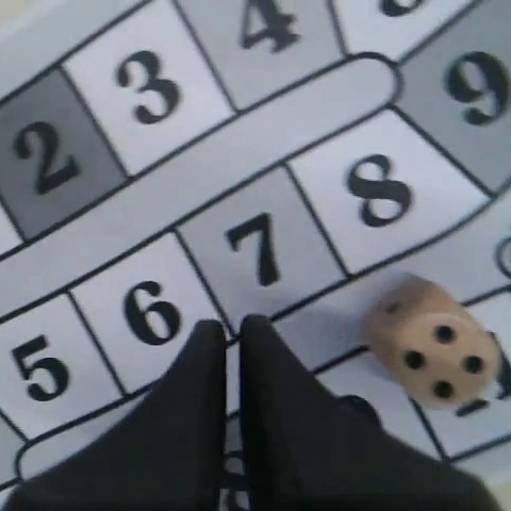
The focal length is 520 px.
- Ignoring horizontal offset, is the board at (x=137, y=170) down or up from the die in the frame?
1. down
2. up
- 2
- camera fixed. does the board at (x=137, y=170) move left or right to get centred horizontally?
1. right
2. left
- 1
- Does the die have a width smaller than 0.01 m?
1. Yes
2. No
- 2
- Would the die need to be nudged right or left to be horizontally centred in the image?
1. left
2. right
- 1
